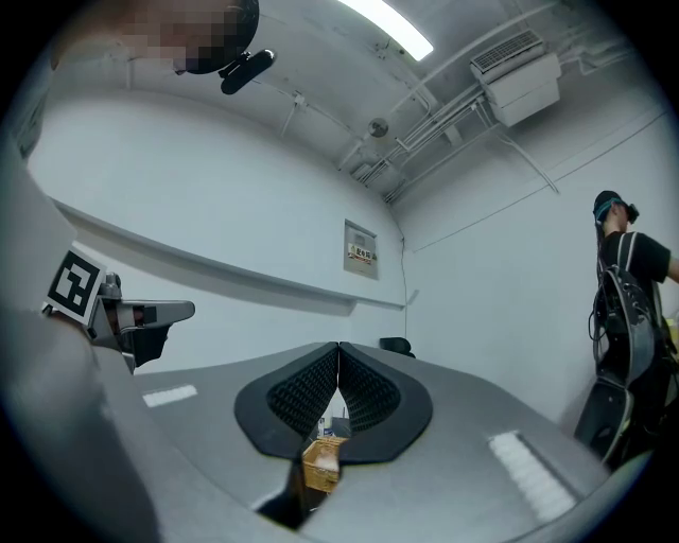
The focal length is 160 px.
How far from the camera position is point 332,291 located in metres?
1.140

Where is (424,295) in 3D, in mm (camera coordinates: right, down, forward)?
(901, 326, 1551)

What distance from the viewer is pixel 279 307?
102.4 centimetres

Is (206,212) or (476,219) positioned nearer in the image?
(206,212)

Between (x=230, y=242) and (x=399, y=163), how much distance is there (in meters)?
2.024

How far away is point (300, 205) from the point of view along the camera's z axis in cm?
123.2

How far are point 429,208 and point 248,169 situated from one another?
1.936 m

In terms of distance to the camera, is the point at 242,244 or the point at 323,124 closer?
the point at 242,244

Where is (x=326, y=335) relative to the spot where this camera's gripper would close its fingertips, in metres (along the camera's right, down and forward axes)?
(-0.095, 0.490, 1.045)

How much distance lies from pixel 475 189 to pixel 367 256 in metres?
1.383

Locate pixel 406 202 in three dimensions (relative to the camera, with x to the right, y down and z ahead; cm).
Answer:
(94.3, -87.8, 205.6)

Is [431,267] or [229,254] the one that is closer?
[229,254]

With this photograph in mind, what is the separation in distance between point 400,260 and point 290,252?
132.7cm

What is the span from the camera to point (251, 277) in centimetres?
96.2

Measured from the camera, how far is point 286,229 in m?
1.085

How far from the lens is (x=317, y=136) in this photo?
1496 millimetres

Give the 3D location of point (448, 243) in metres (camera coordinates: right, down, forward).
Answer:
(1.130, -0.220, 1.465)

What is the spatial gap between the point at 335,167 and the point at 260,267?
1.532 m

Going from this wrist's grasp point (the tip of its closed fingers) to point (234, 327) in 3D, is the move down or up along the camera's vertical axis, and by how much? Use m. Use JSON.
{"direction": "down", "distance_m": 0.323}

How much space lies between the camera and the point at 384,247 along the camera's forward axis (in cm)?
172.4

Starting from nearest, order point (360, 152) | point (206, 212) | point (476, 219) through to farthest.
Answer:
point (206, 212), point (476, 219), point (360, 152)

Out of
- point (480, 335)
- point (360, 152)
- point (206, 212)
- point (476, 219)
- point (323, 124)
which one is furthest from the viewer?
point (360, 152)

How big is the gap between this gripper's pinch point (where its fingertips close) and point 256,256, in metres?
0.939

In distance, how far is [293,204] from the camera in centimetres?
119.0

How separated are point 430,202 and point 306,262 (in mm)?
1684

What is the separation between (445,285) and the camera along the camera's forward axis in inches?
55.07

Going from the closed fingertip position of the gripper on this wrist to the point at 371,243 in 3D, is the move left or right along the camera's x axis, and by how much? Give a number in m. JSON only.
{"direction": "right", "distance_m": 0.353}
